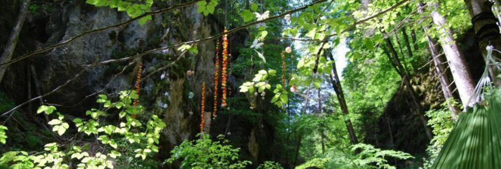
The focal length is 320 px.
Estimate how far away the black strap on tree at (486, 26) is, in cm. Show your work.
Edges: (471, 21), (498, 21)
Physical size ≈ 16.6 cm
Size in pixels = 498 − 471 = 27 px
Depth = focal length × physical size ÷ size in pixels = 320 × 16.6 ÷ 27 = 196.7 cm
